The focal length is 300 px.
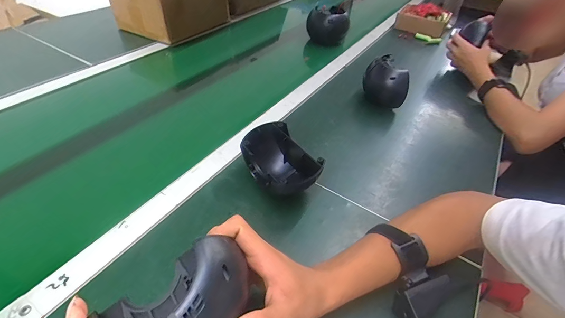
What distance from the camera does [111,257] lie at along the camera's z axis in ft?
1.224

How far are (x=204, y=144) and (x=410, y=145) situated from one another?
0.717m

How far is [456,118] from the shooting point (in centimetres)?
63.9

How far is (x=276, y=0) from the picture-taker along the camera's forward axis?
1195 millimetres

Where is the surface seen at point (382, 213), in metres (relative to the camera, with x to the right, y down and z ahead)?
(0.153, 0.083, 0.454)

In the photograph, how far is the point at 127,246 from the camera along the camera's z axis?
1.267 feet

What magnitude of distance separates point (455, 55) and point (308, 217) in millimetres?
628

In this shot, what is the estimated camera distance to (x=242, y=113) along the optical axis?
3.559 ft

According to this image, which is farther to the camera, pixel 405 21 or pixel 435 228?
pixel 405 21

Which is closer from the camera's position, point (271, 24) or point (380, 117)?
point (380, 117)

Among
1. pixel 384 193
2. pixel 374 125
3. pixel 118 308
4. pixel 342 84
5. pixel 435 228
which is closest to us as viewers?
pixel 118 308

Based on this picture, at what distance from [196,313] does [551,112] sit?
730 millimetres

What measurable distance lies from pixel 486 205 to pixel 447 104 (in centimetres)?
36.6

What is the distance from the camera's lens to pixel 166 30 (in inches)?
31.97

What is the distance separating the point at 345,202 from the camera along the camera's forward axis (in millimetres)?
466

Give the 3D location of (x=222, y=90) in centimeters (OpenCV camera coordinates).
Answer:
(-20.7, -23.6, 102.7)

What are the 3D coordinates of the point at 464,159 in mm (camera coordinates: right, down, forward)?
(352, 2, 576)

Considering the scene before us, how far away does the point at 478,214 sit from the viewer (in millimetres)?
375

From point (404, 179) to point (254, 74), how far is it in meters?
0.687

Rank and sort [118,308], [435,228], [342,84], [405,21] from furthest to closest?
1. [405,21]
2. [342,84]
3. [435,228]
4. [118,308]

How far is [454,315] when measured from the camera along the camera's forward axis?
0.351 metres

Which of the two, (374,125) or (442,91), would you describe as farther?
(442,91)

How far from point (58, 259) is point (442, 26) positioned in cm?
132.9
